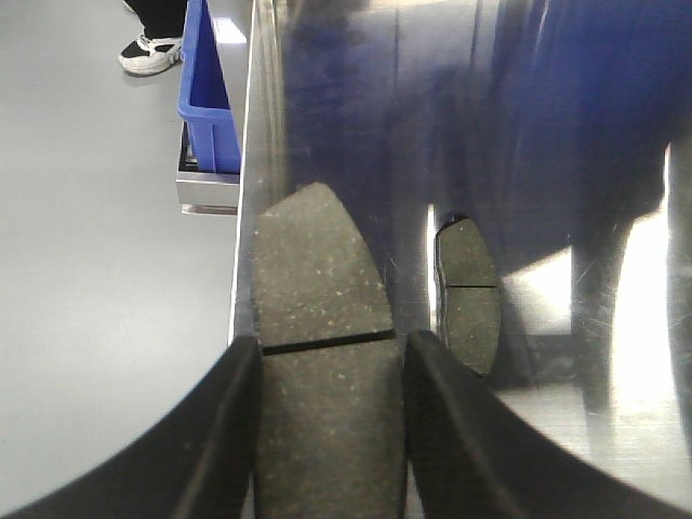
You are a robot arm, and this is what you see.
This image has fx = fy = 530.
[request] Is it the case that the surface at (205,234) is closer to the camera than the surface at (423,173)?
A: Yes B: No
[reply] B
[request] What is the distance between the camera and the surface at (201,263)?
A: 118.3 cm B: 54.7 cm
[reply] A
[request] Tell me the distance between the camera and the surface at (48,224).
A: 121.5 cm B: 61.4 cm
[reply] A
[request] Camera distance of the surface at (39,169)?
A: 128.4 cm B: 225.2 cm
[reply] A
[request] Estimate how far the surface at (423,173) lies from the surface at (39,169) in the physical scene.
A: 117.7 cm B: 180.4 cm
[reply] A
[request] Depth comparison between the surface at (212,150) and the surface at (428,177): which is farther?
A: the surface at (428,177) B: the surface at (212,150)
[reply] B
